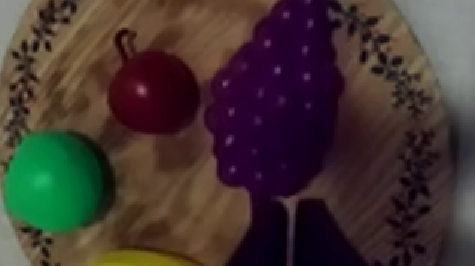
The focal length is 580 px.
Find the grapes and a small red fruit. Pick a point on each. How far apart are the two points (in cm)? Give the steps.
Grapes: pixel (279, 100), depth ≈ 29.5 cm
Small red fruit: pixel (151, 92), depth ≈ 32.6 cm
Gap across the image ≈ 7.3 cm
Depth gap = 32.6 - 29.5 = 3.1 cm
Total distance = √(gap across the image² + depth gap²) = √(7.3² + 3.1²) = 7.9 cm
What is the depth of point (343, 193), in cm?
34.0
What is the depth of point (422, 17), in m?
0.319
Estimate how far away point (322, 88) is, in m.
0.300
